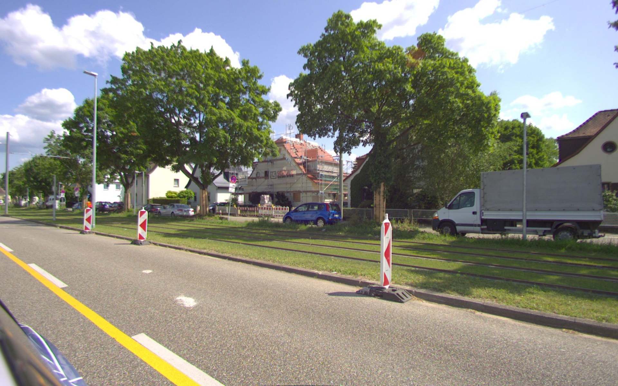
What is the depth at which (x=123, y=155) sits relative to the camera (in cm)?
3744

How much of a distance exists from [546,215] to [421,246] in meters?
4.99

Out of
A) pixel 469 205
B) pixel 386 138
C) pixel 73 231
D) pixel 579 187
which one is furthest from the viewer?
pixel 73 231

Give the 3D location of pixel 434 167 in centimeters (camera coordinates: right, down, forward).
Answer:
(853, -157, 2105)

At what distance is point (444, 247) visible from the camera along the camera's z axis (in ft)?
36.0

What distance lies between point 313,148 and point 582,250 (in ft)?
124

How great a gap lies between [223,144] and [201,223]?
22.1ft

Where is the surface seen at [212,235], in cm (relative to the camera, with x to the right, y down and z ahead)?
(-435, 200, 1516)

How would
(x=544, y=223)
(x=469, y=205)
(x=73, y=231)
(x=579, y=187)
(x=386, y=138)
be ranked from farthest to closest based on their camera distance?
(x=73, y=231), (x=386, y=138), (x=469, y=205), (x=544, y=223), (x=579, y=187)

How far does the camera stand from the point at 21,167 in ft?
254

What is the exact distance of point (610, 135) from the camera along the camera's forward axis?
20.9 metres

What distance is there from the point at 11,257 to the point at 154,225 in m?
14.3

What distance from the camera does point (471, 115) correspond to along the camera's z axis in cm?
1334

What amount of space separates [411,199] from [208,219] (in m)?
15.9

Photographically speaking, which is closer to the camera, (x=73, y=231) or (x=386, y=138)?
(x=386, y=138)

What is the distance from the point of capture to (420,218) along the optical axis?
23.0 metres

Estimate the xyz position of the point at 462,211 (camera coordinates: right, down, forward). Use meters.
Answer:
(6.77, 0.81, 13.79)

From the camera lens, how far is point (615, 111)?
77.3 ft

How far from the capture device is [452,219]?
14.0 m

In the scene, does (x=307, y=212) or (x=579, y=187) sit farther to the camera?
(x=307, y=212)

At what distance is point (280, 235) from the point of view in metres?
15.0

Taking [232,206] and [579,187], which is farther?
[232,206]

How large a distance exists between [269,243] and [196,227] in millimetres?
9882
